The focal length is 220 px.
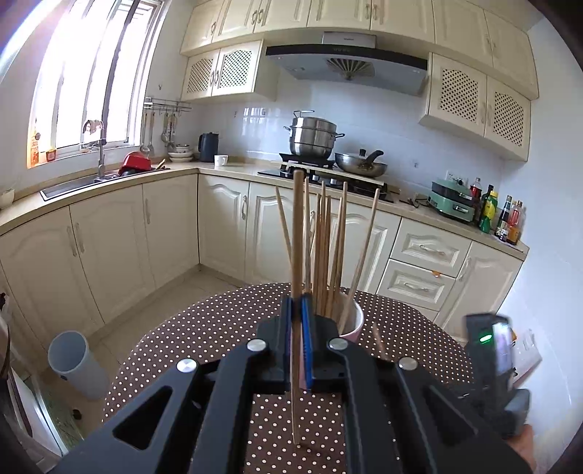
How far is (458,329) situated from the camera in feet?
3.332

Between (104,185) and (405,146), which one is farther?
(405,146)

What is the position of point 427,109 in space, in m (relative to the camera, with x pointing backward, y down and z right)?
(-0.909, -0.743, 0.736)

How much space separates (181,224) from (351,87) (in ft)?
4.882

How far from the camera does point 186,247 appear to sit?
4.582ft

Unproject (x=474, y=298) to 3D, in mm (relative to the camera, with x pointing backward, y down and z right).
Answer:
(-922, 303, 1011)

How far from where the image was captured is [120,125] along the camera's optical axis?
1110mm

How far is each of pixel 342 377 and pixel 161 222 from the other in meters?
1.327

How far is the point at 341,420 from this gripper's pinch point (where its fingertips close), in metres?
0.195

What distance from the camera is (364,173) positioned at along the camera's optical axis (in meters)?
1.105

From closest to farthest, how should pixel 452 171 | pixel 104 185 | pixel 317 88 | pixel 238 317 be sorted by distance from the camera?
pixel 238 317
pixel 104 185
pixel 452 171
pixel 317 88

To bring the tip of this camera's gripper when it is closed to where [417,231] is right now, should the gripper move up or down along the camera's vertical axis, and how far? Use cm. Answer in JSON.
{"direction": "up", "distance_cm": 9.7}

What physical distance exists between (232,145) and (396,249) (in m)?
1.565

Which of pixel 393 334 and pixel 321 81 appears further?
pixel 321 81

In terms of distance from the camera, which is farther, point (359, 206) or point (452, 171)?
point (452, 171)

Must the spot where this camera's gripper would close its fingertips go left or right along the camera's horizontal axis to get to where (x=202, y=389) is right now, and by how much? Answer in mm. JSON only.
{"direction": "left", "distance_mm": 31}

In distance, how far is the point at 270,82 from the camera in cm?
135.0

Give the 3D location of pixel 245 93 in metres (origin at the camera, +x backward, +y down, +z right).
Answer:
(-1.281, -1.049, -0.334)

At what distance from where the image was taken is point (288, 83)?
1409 mm

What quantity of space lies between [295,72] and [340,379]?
171.2 centimetres

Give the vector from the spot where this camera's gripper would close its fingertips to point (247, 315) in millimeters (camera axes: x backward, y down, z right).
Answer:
(-219, 81, -76)

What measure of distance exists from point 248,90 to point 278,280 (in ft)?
4.221

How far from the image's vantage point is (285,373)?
0.067 meters

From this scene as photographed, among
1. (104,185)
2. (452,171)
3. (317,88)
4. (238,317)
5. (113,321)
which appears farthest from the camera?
(317,88)

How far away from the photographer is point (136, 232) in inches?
38.10

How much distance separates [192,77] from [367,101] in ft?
4.635

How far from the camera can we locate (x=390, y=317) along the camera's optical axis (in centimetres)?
38.2
